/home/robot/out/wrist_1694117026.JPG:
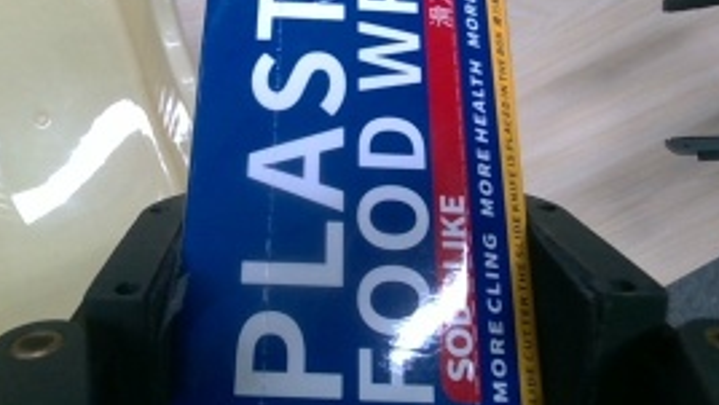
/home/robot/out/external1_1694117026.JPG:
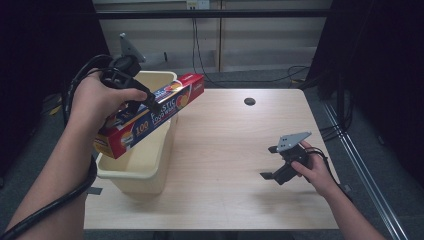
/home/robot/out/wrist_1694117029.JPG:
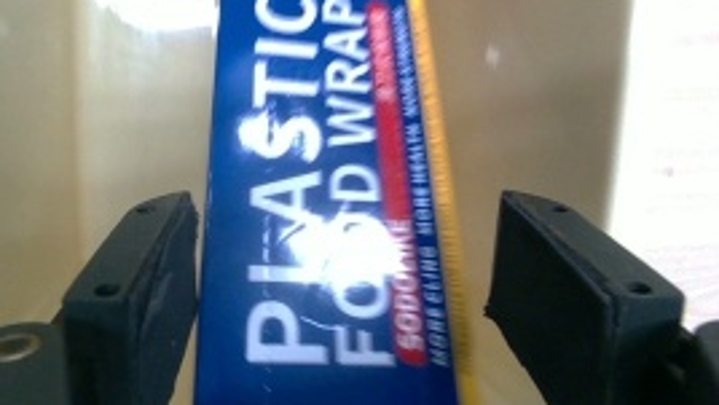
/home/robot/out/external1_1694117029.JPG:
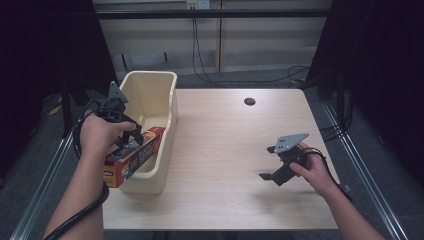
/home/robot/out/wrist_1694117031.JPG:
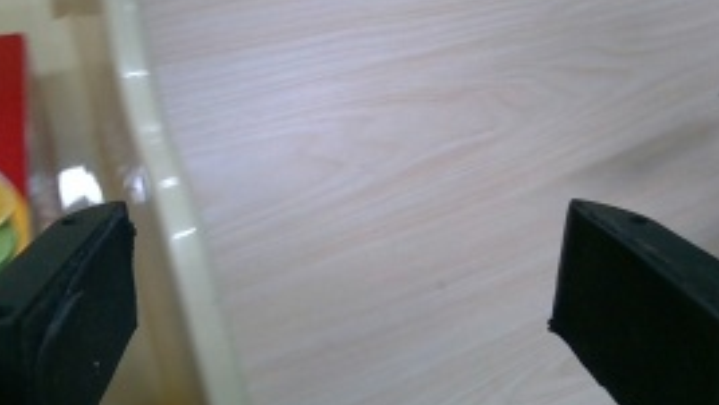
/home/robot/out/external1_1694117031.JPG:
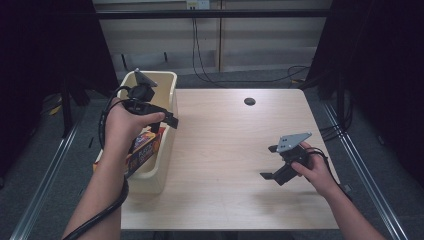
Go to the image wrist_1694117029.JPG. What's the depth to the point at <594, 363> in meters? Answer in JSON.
{"answer_m": 0.078}
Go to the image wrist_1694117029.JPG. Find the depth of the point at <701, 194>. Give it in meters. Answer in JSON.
{"answer_m": 0.349}
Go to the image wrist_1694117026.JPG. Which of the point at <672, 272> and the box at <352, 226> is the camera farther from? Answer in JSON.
{"answer": "point at <672, 272>"}
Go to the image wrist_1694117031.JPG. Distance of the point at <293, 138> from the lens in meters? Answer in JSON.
{"answer_m": 0.334}
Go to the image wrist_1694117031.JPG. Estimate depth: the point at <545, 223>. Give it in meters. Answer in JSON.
{"answer_m": 0.393}
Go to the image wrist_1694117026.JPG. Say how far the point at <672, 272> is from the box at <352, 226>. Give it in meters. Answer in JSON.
{"answer_m": 0.478}
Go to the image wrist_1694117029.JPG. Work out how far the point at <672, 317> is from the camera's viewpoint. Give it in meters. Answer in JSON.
{"answer_m": 0.075}
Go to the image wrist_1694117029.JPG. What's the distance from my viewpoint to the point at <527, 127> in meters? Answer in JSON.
{"answer_m": 0.173}
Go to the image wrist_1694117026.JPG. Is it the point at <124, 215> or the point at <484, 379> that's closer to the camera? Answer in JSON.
{"answer": "point at <484, 379>"}
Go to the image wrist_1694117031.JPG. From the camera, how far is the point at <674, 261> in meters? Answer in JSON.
{"answer_m": 0.083}
